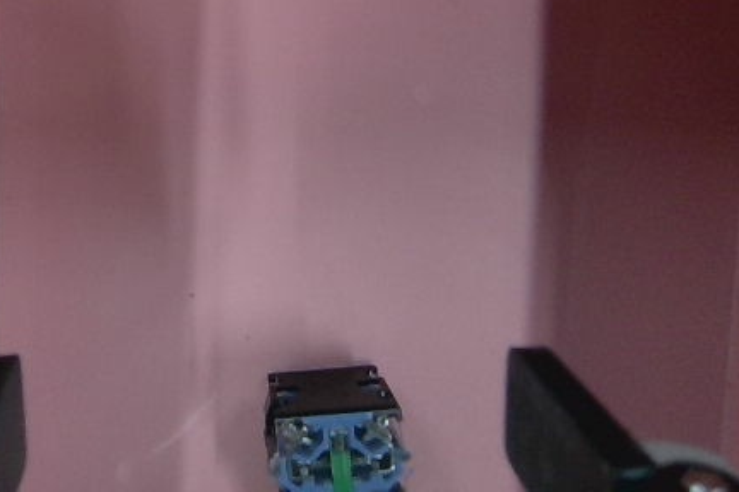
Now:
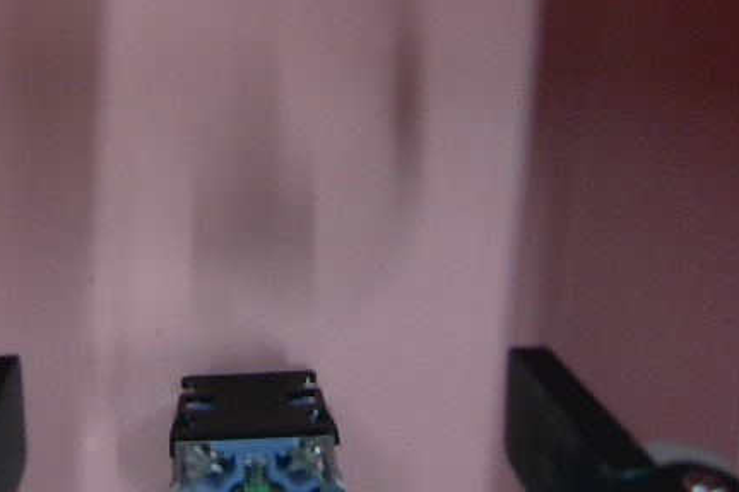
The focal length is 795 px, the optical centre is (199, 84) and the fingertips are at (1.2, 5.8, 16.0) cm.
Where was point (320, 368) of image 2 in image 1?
[380, 363]
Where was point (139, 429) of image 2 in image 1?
[234, 417]
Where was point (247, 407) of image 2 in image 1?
[327, 392]
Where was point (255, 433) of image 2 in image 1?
[338, 409]
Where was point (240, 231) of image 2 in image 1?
[309, 254]
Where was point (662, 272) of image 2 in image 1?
[653, 279]
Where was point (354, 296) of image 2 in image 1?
[405, 303]
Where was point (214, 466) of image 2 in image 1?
[304, 439]
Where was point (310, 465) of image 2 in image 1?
[382, 434]
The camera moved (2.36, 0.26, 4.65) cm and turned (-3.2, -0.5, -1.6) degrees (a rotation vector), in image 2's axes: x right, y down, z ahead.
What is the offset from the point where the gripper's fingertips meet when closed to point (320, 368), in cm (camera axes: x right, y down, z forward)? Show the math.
In image 1: (380, 363)
Lens distortion: small
Without the rotation = (380, 363) rotated by (3.2, 0.5, 1.6) degrees = (377, 319)
Shift in x = 377 - 320 = 57 px
Pixels from centre = 377 - 199 = 178 px
Depth = (focal length * move right - pixels from centre * move ahead) / shift = (795 * 2.36 - 178 * 4.65) / 57 = (1876.2 - 827.7) / 57 = 1048.5 / 57 = 18.4 cm
Right of the camera = (x - centre x) * depth / focal length = (320 - 199) * 18.4 / 795 = 2.8 cm
Down from the camera = (y - centre y) * depth / focal length = (368 - 84) * 18.4 / 795 = 6.6 cm
Offset = (right, down, depth) - fingertips = (2.8, 6.6, 18.4) - (1.2, 5.8, 16.0) = (1.6, 0.8, 2.4) cm
Between the fingers? no
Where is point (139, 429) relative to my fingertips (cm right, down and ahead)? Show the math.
In image 1: (234, 417)
Lens distortion: small
Without the rotation = (234, 417) rotated by (3.2, 0.5, 1.6) degrees = (232, 367)
Shift in x = 232 - 139 = 93 px
Pixels from centre = 232 - 199 = 33 px
Depth = (focal length * move right - pixels from centre * move ahead) / shift = (795 * 2.36 - 33 * 4.65) / 93 = (1876.2 - 153.45) / 93 = 1722.75 / 93 = 18.5 cm
Right of the camera = (x - centre x) * depth / focal length = (139 - 199) * 18.5 / 795 = -1.4 cm
Down from the camera = (y - centre y) * depth / focal length = (429 - 84) * 18.5 / 795 = 8.0 cm
Offset = (right, down, depth) - fingertips = (-1.4, 8.0, 18.5) - (1.2, 5.8, 16.0) = (-2.6, 2.2, 2.5) cm
Between the fingers? no
